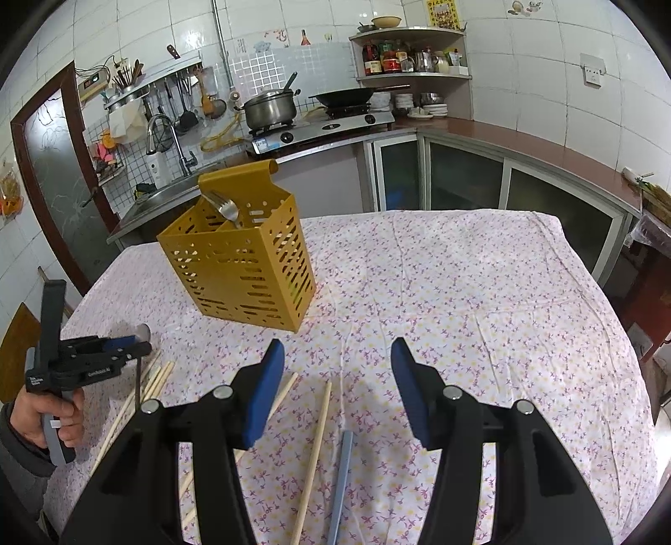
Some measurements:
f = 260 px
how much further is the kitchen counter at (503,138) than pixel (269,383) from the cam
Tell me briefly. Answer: By about 76.9 cm.
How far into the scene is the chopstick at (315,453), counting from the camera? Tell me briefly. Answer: Approximately 17.3 cm.
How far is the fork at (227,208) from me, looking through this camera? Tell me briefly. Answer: 26.6 cm, roughly.
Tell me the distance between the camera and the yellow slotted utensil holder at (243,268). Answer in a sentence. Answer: I'd estimate 23.3 cm.
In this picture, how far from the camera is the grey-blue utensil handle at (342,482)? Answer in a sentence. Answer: That's 15.1 cm.
